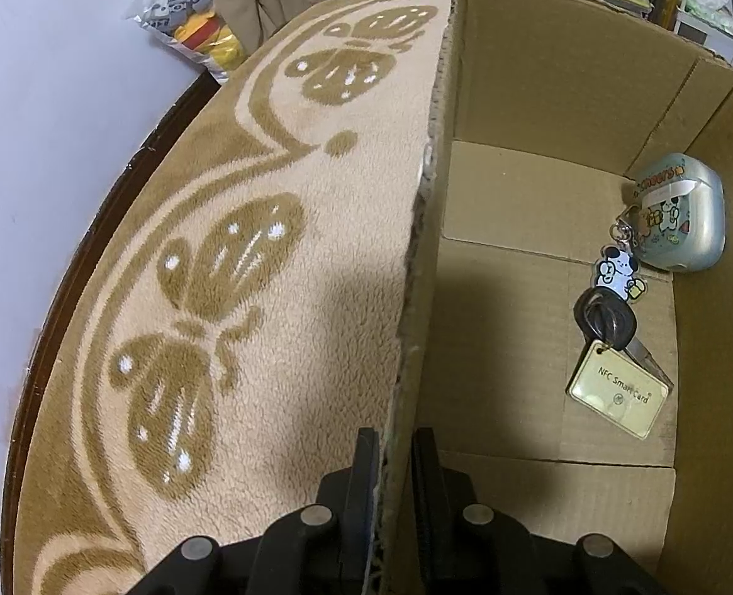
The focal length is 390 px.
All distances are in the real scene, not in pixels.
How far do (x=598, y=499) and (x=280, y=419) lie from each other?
15.5 cm

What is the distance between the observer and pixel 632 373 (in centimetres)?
14.4

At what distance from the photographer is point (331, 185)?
0.233 metres

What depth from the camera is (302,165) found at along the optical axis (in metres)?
0.248

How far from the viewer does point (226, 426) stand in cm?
18.6

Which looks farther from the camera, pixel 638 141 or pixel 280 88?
pixel 280 88

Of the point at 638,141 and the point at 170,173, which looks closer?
the point at 638,141

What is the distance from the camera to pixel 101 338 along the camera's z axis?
0.774 ft

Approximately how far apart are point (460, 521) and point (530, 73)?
0.597ft

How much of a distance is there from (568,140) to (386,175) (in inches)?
4.26

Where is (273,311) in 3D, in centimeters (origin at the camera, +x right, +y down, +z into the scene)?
(-5.0, 0.7, 20.6)

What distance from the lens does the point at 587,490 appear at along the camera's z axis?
134mm

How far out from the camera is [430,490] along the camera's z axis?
0.081 metres

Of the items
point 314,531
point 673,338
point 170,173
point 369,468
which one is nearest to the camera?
point 314,531

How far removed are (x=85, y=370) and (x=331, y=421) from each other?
0.659 feet

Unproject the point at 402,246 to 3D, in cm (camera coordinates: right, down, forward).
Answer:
(1.9, -2.7, 20.3)

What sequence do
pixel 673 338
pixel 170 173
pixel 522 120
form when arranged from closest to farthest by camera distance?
pixel 673 338 → pixel 522 120 → pixel 170 173

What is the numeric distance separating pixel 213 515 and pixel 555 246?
223 millimetres

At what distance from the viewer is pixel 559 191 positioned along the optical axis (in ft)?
0.614

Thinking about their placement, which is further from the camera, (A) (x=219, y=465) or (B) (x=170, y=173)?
(B) (x=170, y=173)

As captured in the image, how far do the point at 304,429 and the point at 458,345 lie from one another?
0.269 ft

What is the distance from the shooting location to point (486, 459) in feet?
0.482

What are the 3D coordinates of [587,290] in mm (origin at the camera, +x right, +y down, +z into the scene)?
(105, -5, 165)
